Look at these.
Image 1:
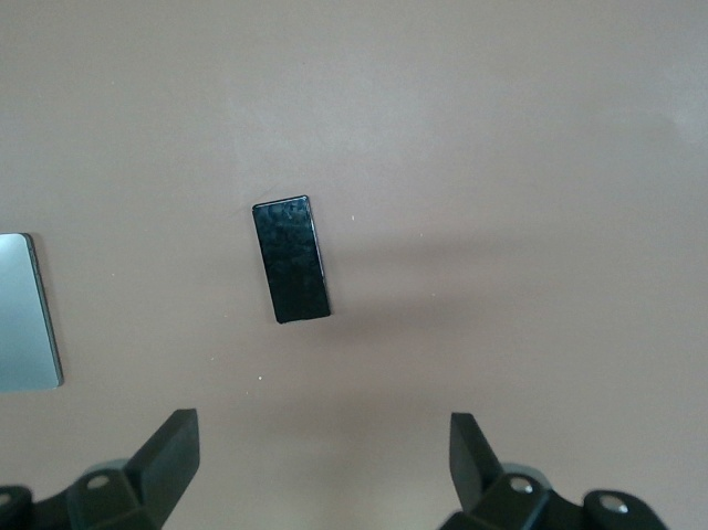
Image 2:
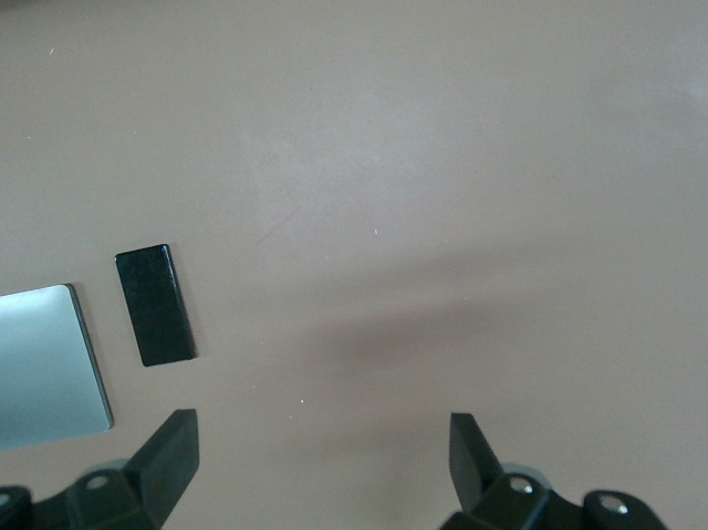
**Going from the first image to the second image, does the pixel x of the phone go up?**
no

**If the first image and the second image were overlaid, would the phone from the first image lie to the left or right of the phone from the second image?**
right

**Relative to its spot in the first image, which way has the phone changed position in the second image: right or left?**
left

